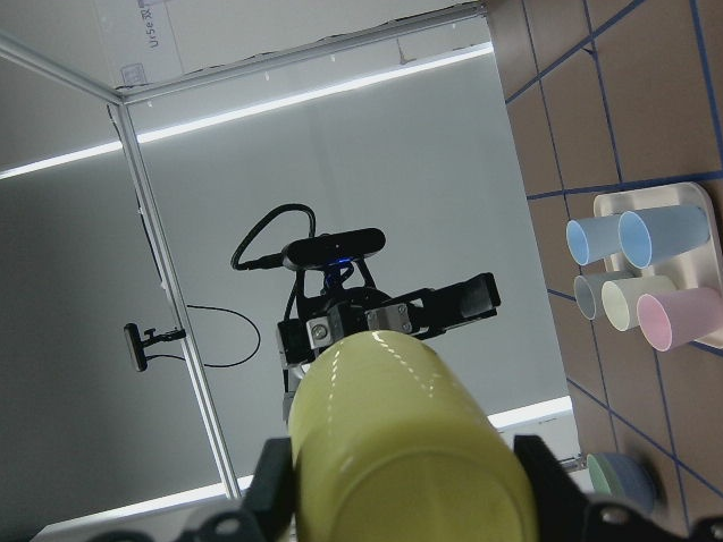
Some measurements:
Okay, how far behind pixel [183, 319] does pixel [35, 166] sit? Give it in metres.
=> Pixel [35, 166] sits 1.05m further back.
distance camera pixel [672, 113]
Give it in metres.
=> It's 0.67m away.
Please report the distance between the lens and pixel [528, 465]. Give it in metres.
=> Roughly 0.14m from the viewpoint.
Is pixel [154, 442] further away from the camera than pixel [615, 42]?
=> yes
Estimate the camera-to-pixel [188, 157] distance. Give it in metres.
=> It's roughly 2.43m from the lens.
